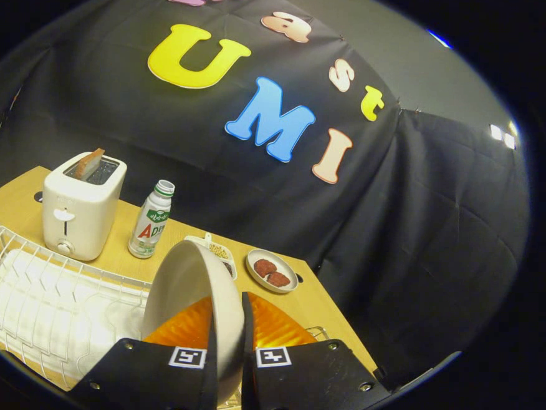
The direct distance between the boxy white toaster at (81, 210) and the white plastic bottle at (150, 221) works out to 13.8 centimeters.
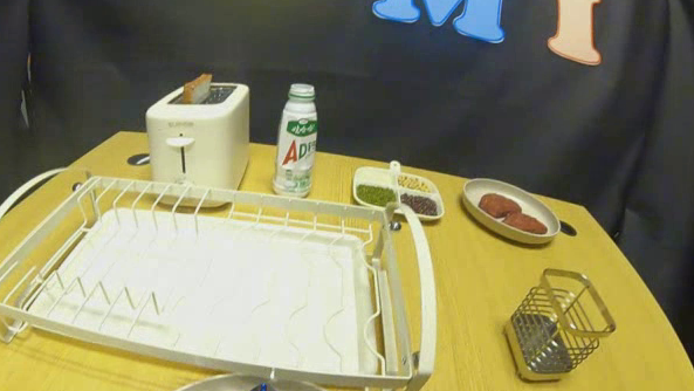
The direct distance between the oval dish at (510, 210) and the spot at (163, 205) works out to 58.3 centimeters.
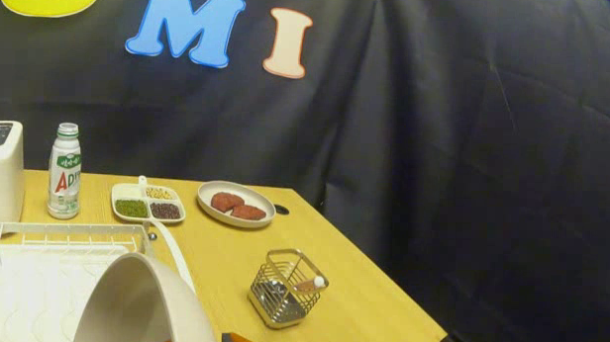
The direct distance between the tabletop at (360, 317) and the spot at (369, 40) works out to 121.7 centimeters.
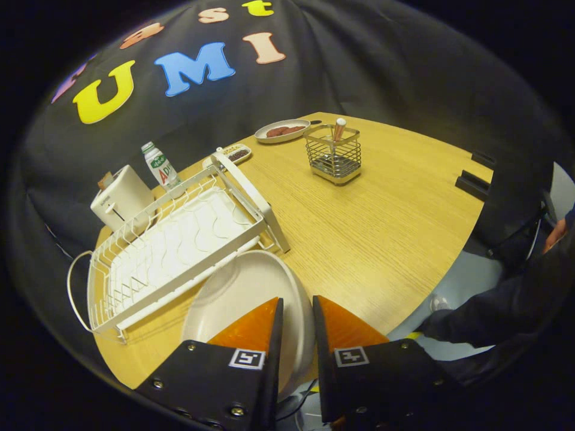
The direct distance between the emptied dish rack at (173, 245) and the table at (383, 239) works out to 35.7 centimeters.
